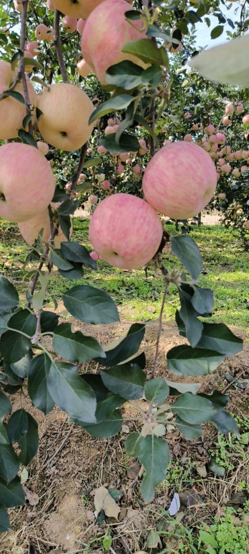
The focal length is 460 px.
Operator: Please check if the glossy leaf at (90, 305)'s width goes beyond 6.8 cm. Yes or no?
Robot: no
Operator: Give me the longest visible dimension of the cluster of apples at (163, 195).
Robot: 15.6 cm
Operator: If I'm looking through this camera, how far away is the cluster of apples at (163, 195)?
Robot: 45.9 cm
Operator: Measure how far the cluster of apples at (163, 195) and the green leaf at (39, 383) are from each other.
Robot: 25.0 cm
